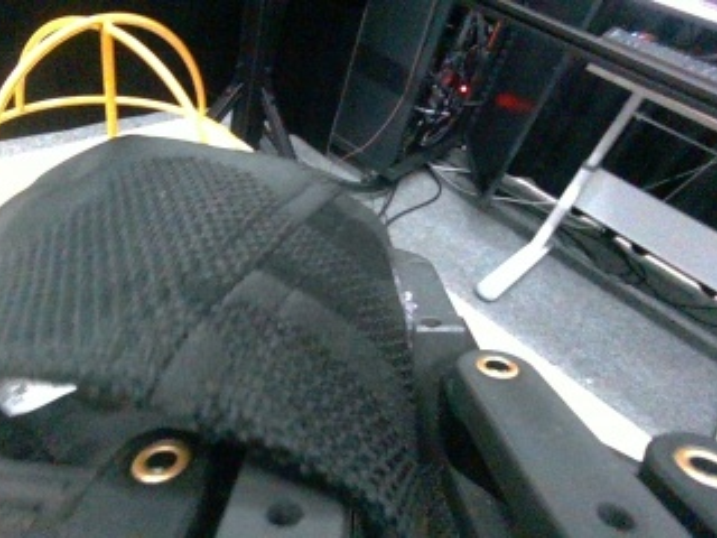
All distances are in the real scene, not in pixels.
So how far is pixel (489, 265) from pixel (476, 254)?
Straight line: 6 cm.
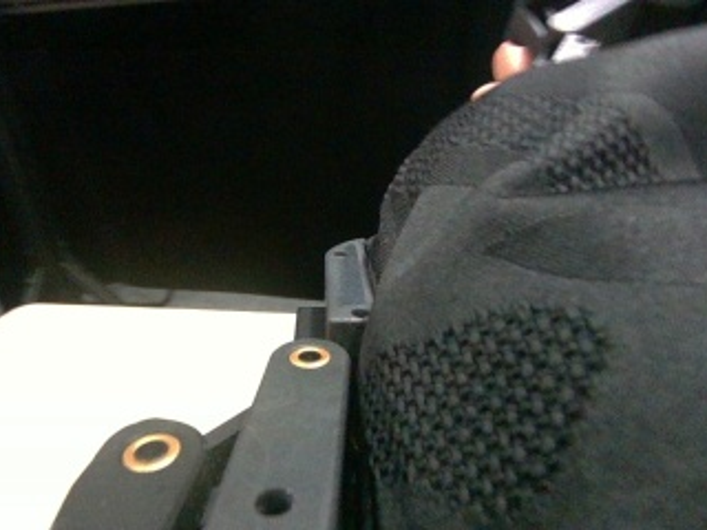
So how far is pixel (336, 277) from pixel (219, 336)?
Straight line: 43 cm.
